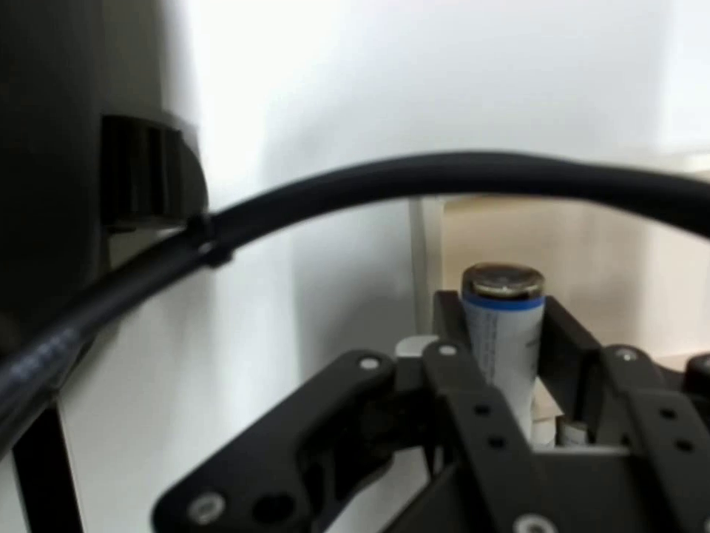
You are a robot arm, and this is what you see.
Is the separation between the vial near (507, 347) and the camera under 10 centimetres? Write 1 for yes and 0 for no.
0
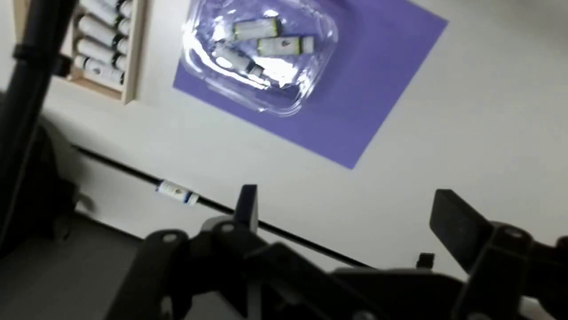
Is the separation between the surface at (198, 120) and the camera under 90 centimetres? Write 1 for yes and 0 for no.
1
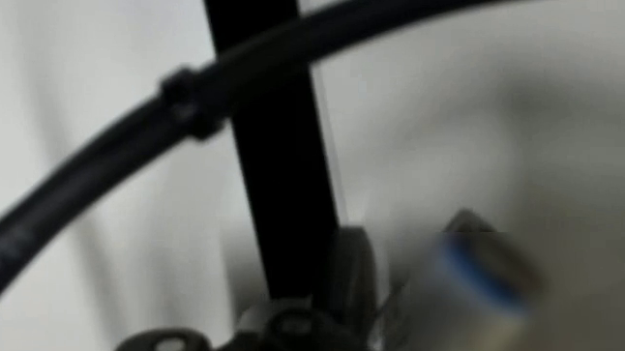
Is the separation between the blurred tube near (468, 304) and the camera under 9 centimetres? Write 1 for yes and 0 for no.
0
